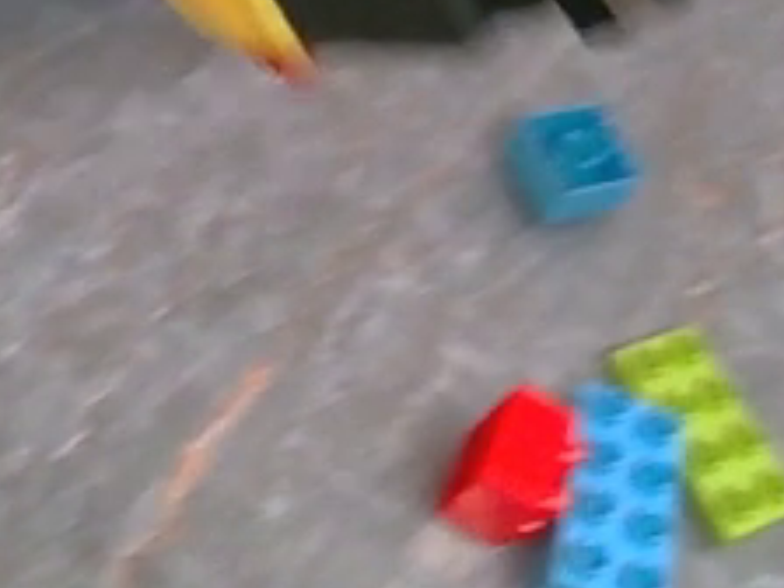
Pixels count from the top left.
Is the red lego at (519, 460) under 10 millimeters across?
A: Yes
B: No
=> B
In the picture, would the light blue lego at (610, 551) be moved right or left to get to the yellow-green lego at (743, 488)?
A: right
B: left
=> A
From the red lego at (519, 460), in which camera directions and by how much does the yellow-green lego at (743, 488) lie? Left/right, up/down, forward/back please.
A: right 73 millimeters, then down 16 millimeters, then forward 38 millimeters
B: left 73 millimeters, then down 16 millimeters, then forward 38 millimeters
=> A
Judging by the image, which way, down or up, should the light blue lego at (610, 551) go to reach the red lego at (519, 460)?
A: up
B: down
=> A
